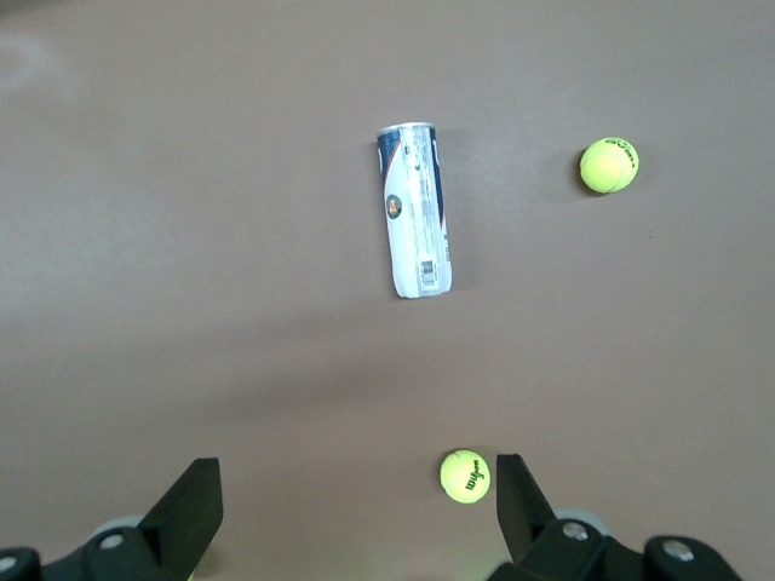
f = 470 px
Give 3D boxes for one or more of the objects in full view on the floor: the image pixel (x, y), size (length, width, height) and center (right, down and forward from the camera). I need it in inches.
- yellow tennis ball: [610, 164], [2.6, 2.3, 2.3], [10.8, -6.2, 23.1] in

